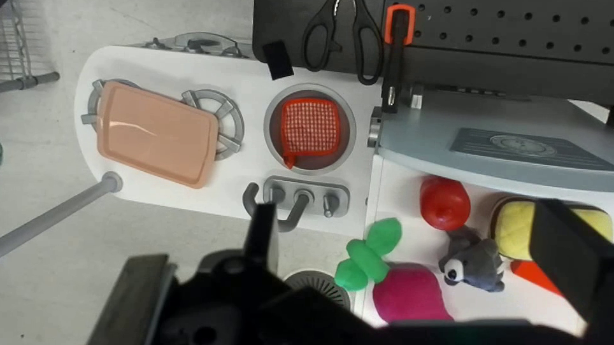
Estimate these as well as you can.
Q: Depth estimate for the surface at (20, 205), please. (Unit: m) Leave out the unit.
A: 1.601
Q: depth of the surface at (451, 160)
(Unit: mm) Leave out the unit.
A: 370
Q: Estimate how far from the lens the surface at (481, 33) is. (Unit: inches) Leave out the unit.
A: 18.0
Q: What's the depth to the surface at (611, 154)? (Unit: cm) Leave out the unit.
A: 42.0
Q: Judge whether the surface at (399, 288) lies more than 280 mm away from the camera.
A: Yep.
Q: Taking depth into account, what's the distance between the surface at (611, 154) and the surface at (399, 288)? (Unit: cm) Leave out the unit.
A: 23.2
